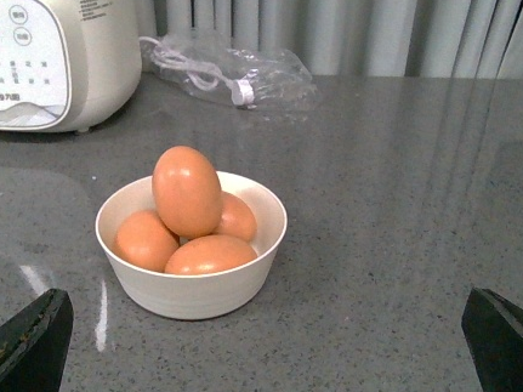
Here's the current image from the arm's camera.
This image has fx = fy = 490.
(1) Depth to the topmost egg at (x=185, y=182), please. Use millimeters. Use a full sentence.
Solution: From the viewpoint of this photo, the topmost egg at (x=185, y=182) is 289 mm away.
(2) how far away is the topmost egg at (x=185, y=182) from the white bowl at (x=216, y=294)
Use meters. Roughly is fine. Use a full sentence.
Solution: The distance from the white bowl at (x=216, y=294) to the topmost egg at (x=185, y=182) is 0.07 m.
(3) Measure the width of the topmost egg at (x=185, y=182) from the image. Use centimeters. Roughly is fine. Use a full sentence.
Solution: A grasp on the topmost egg at (x=185, y=182) requires a jaw opening of about 4 cm.
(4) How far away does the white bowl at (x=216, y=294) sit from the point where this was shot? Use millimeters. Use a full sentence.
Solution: Relative to the camera, the white bowl at (x=216, y=294) sits at a depth of 272 mm.
